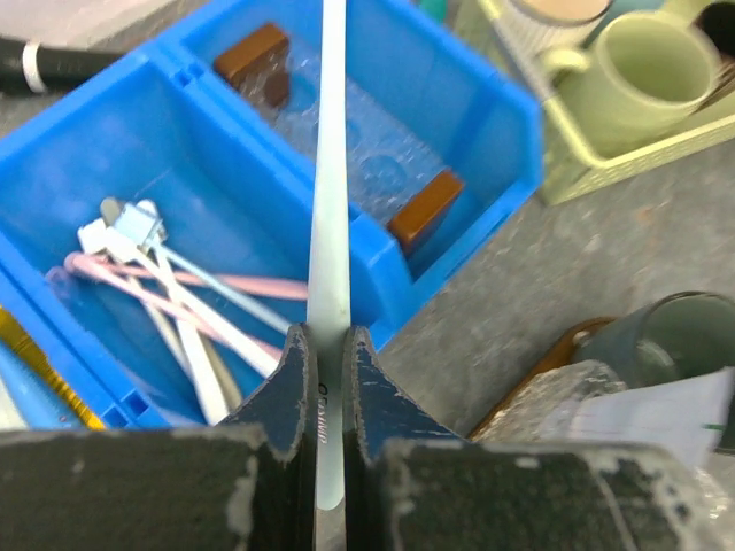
Please tell me the depth of point (635, 405) as seen from the camera.
Answer: 0.233 m
How far does the camera sit from point (718, 269)?
Answer: 0.436 m
What's the distance from my viewpoint to point (24, 278)?
Answer: 0.249 m
Tell me how far it is between point (730, 526) and point (635, 405).
Answer: 0.228 m
